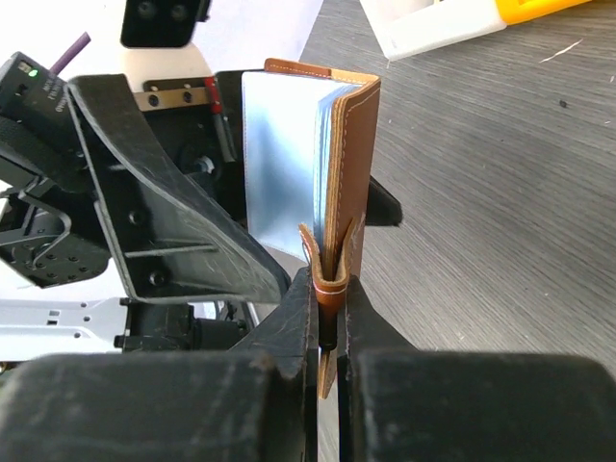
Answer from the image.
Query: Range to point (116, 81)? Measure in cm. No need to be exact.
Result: Depth: 18 centimeters.
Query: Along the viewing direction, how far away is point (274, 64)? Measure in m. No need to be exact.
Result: Close to 0.18 meters.
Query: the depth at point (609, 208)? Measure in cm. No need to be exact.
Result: The camera is 20 centimeters from point (609, 208).
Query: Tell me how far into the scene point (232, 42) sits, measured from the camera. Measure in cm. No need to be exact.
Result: Looks like 64 centimeters.
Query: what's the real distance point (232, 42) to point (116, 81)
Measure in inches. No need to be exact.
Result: roughly 20 inches
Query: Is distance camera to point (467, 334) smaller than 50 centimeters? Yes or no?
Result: Yes.
